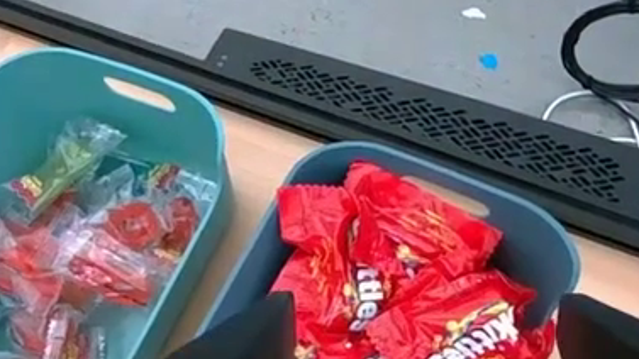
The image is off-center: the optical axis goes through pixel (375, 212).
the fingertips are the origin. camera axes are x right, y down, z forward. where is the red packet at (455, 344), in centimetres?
(2.5, 3.9, 13.6)
